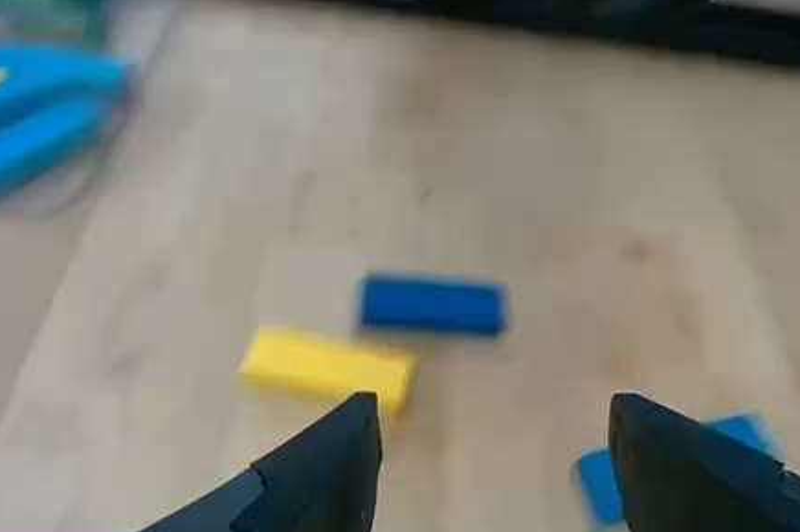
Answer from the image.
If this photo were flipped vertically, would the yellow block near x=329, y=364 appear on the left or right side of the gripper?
left

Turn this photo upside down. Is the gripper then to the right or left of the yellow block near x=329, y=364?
left

